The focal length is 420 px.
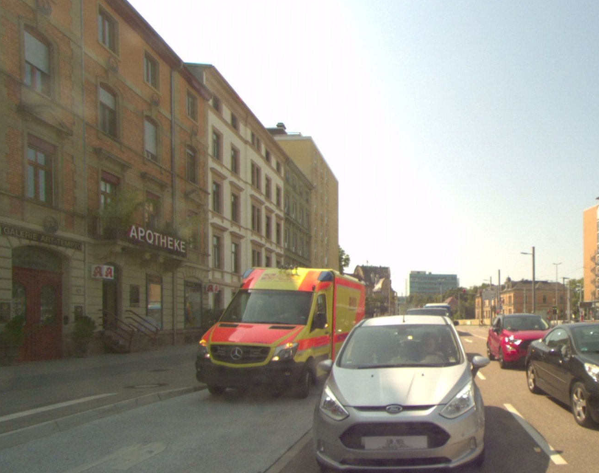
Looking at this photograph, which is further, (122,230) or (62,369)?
(122,230)

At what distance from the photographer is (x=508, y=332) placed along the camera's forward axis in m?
11.0

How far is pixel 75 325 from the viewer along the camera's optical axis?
18213 millimetres

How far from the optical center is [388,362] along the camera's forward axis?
5574 millimetres

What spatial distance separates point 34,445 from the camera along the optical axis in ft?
18.9

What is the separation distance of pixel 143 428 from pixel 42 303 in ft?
43.9

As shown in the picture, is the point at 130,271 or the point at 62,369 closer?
the point at 62,369

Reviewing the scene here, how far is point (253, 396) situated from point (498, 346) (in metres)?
7.54

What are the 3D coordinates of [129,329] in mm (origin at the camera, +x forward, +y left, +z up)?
(19129, 6482, -3916)

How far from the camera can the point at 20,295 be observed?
55.8ft

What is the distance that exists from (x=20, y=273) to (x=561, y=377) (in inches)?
682

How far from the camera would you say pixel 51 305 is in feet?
60.3

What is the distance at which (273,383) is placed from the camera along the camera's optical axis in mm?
7287

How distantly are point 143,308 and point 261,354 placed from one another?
636 inches

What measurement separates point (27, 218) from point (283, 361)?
42.4 feet

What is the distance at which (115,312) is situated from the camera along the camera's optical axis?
20.9m

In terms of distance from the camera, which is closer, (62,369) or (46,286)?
(62,369)

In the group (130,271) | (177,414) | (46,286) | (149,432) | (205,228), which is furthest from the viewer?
(205,228)

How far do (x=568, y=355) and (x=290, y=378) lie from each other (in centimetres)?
473

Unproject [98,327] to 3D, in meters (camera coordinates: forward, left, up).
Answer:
(19.54, 7.70, -3.86)

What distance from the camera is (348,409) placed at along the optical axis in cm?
367

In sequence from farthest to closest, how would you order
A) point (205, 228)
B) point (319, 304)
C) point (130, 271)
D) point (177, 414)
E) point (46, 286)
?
point (205, 228) → point (130, 271) → point (46, 286) → point (319, 304) → point (177, 414)

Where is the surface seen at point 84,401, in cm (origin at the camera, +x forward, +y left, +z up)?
(862, 374, -307)
